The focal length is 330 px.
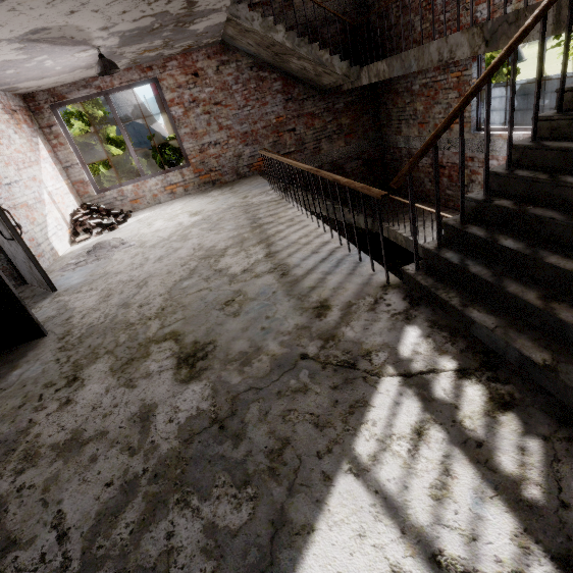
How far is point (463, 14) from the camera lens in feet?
18.7

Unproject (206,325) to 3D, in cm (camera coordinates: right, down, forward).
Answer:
(-72, 35, 299)

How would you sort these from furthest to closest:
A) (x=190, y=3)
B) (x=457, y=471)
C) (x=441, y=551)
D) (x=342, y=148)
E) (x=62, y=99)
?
(x=342, y=148) > (x=62, y=99) > (x=190, y=3) > (x=457, y=471) > (x=441, y=551)

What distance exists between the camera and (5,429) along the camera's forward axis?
2.48 meters

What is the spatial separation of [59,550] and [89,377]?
1.38 meters

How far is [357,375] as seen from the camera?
6.68 feet

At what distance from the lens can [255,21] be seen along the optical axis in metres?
5.90

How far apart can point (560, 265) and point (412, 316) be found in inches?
35.7

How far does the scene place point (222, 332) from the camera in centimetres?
282

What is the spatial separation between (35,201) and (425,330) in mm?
7614

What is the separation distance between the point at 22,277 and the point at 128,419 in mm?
4834

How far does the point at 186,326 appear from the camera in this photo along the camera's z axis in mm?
3068

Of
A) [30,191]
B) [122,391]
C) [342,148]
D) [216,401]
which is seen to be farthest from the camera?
[342,148]

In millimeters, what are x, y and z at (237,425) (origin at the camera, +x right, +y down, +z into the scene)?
(-289, 814, 1957)

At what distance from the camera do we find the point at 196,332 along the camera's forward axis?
9.62 ft

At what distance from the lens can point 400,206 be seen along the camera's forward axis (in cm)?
898

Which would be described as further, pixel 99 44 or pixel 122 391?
pixel 99 44

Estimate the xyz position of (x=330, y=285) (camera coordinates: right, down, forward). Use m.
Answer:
(0.41, -0.01, 3.02)

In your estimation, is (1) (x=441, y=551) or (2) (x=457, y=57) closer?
(1) (x=441, y=551)

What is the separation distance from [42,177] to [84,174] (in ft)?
4.59

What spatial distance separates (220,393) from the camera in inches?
87.4

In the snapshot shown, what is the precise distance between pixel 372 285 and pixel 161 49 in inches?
290

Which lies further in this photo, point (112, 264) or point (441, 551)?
point (112, 264)
